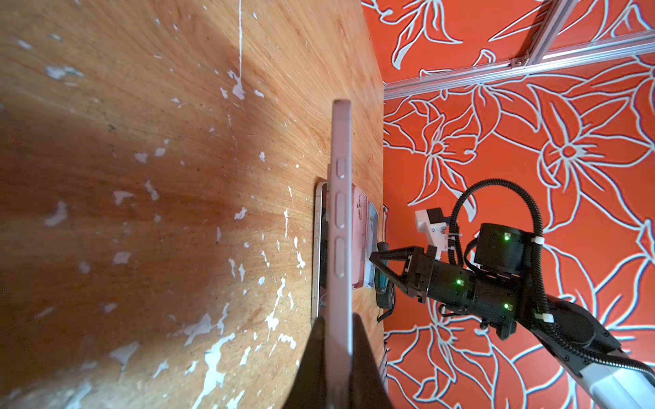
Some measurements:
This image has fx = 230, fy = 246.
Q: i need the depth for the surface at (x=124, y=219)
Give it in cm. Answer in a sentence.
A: In this image, the depth of the surface at (x=124, y=219) is roughly 9.2cm.
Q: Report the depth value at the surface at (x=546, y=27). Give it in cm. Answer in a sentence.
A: From the viewpoint of this photo, the surface at (x=546, y=27) is 51.5cm away.
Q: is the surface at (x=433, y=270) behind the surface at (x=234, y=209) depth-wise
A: Yes
